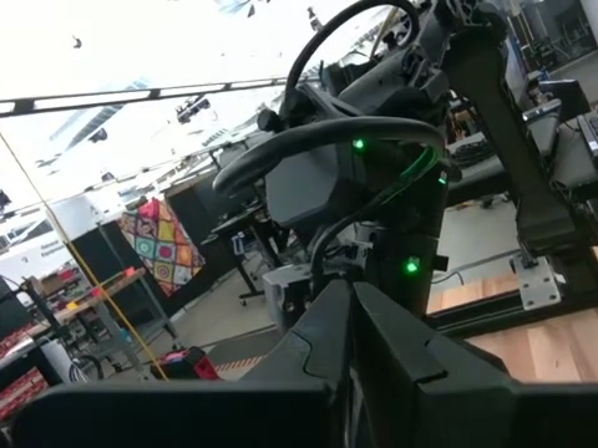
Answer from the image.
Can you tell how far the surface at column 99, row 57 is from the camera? 3.578 metres
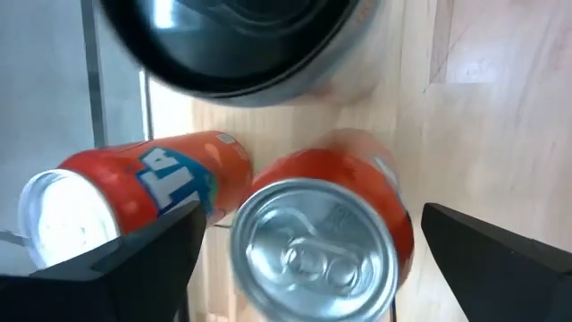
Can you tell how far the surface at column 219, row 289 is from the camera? 0.316 metres
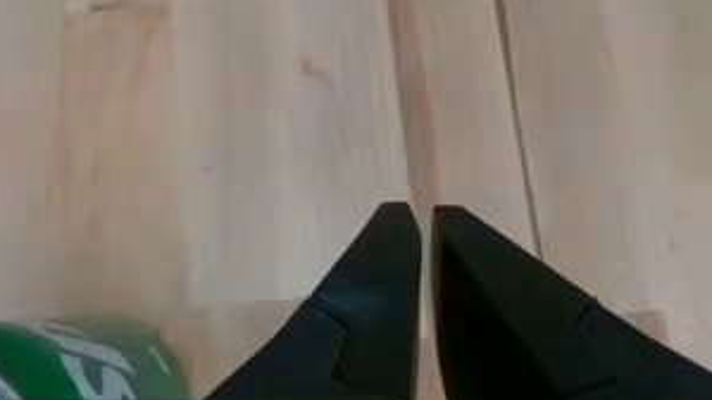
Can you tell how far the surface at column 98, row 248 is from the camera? 0.299 metres
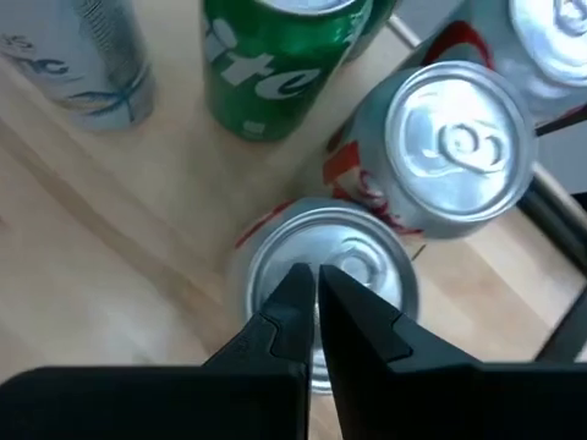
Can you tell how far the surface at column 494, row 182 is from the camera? 0.132 metres
